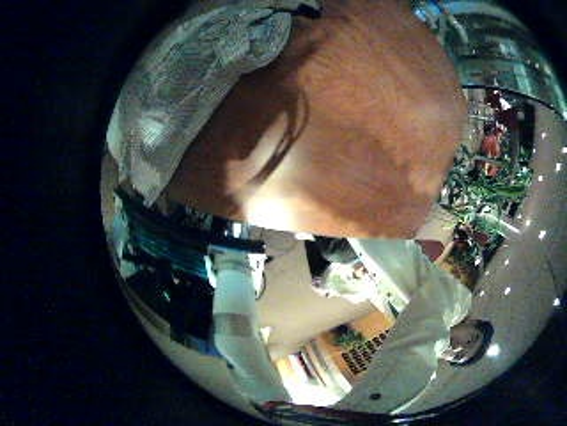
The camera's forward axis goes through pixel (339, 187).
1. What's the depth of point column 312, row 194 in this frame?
19.9 cm.
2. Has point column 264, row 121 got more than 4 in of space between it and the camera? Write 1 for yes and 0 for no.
1
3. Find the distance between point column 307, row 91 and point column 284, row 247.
128.0 cm.
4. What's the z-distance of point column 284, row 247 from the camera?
111.7 cm.
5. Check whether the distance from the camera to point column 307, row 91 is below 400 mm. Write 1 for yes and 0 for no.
1
